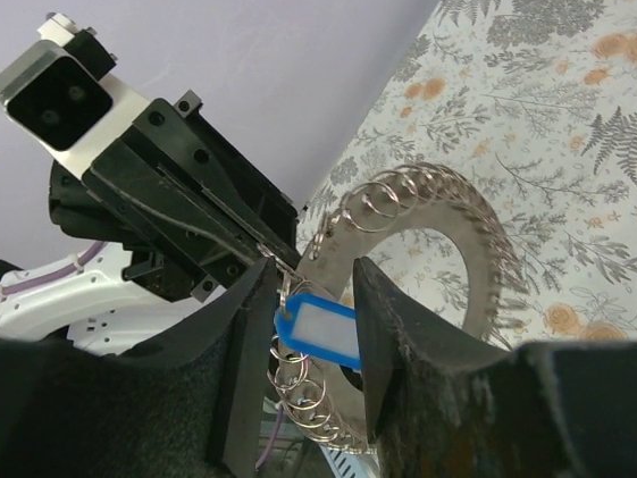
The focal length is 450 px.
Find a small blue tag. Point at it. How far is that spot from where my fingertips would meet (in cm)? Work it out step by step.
Where the fingertips would meet: pixel (315, 266), depth ≈ 14.9 cm
Small blue tag: pixel (317, 327), depth ≈ 17.5 cm
Forward = object depth - fingertip depth = 17.5 - 14.9 = 2.6 cm
Right of the fingertips ≈ 0.1 cm
Down from the fingertips ≈ 2.7 cm
Total distance = √(forward² + right² + down²) = √(2.6² + 0.1² + 2.7²) = 3.7 cm
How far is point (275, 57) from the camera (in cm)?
73.7
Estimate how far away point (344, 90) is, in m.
0.816
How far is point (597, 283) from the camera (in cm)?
40.7
